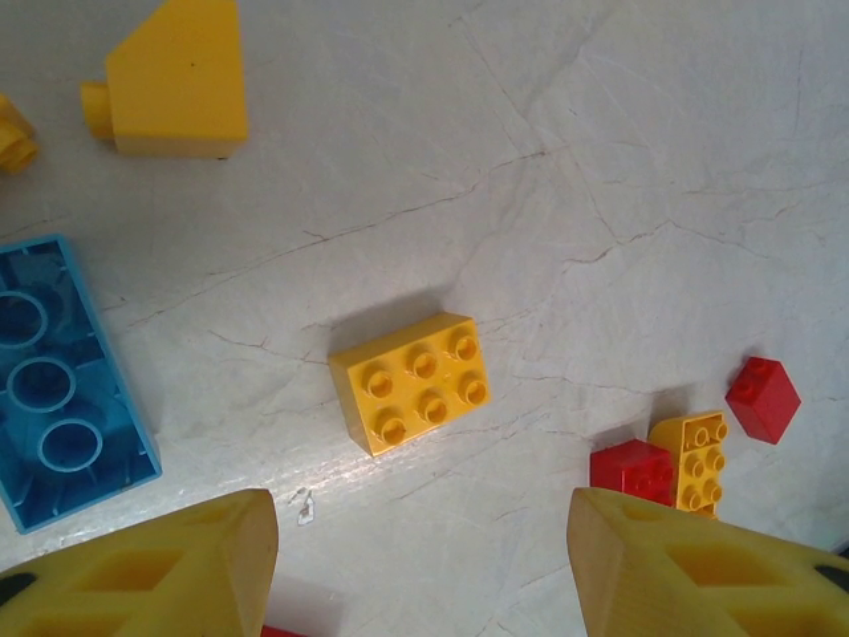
How far away along the pointing direction is the yellow brick at (x=411, y=382) from the gripper fingertips in inches?
~2.9 in

how far is the yellow brick at (x=411, y=382) off the gripper centerline, left or right in inches?
left by 0.1 in

